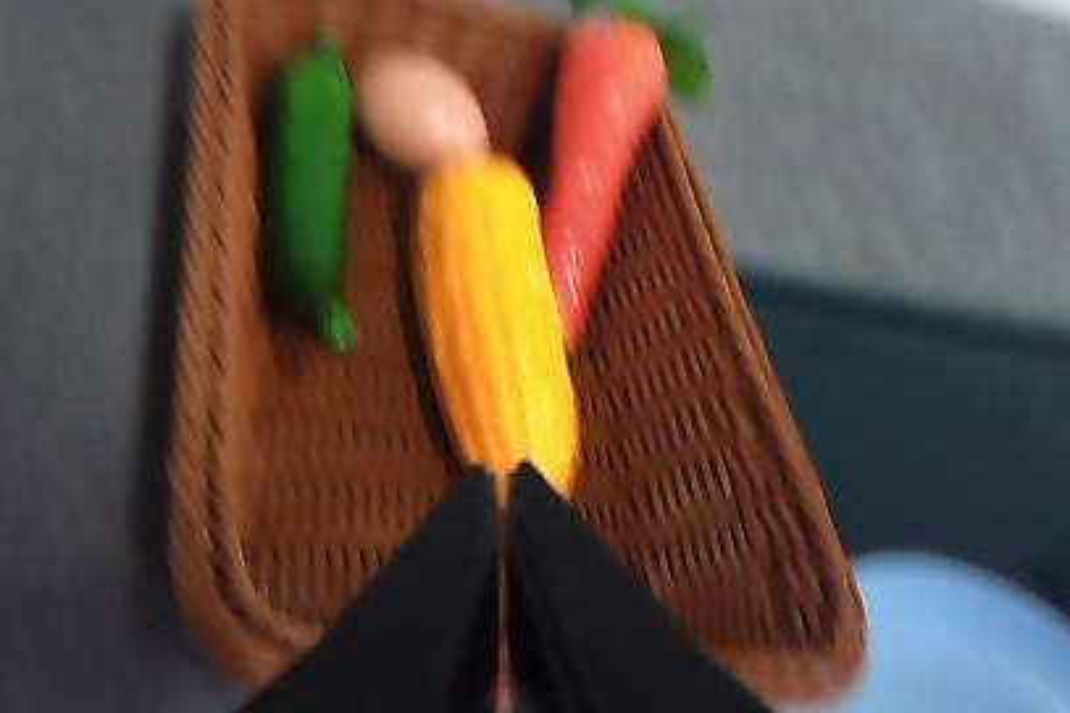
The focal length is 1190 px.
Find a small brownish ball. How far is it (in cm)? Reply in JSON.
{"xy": [419, 103], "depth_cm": 44.7}
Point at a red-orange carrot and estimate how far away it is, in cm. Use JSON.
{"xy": [592, 164], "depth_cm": 45.2}
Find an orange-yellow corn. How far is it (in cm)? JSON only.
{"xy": [495, 317], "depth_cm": 37.5}
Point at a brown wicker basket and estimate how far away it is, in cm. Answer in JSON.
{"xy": [272, 564], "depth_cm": 33.4}
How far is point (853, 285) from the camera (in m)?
0.574
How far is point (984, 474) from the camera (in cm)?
51.2
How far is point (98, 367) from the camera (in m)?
0.365
